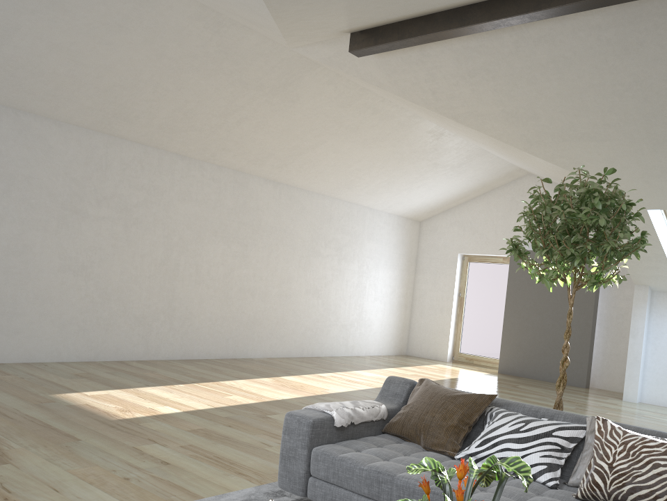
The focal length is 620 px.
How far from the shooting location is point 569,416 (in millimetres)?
2942

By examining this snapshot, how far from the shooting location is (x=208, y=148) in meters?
8.56

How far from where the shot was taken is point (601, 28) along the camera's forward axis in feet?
16.3

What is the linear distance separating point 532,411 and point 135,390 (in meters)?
4.32

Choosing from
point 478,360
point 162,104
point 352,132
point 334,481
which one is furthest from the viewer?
point 478,360

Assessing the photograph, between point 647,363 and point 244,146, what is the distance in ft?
21.5

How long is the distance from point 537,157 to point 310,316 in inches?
196

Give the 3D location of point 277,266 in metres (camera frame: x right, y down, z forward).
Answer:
(-0.89, 0.27, 9.92)

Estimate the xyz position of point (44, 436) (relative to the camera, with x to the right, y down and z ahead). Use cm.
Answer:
(-193, 125, 423)

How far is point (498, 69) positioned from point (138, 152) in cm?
465

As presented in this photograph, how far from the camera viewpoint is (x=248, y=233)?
9482 millimetres

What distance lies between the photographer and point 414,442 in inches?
126

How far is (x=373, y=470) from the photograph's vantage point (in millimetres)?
2696

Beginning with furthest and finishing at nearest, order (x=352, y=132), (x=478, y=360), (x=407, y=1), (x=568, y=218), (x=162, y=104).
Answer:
(x=478, y=360) > (x=352, y=132) > (x=162, y=104) > (x=407, y=1) > (x=568, y=218)

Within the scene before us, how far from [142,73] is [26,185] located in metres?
1.82

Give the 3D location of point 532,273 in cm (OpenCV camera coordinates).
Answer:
(116, 13, 351)

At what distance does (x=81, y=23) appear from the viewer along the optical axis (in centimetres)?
605

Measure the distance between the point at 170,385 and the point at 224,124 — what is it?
11.1 feet

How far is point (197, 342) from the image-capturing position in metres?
8.86

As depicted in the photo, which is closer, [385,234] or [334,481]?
[334,481]

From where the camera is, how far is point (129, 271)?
26.6ft

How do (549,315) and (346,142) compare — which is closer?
(346,142)

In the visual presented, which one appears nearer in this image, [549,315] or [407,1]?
[407,1]
